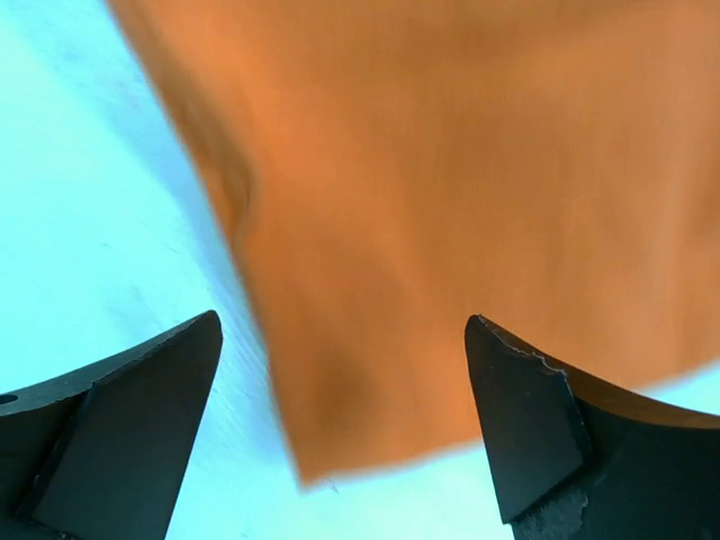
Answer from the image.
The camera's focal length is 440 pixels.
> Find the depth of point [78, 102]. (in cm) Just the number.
22.8
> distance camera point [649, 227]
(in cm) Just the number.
25.3
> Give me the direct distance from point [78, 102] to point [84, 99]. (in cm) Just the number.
0.4
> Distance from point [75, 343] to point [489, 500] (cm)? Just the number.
24.9
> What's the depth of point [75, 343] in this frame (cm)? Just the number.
23.4
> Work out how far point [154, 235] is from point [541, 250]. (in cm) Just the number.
21.2
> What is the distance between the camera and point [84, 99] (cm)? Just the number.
22.8
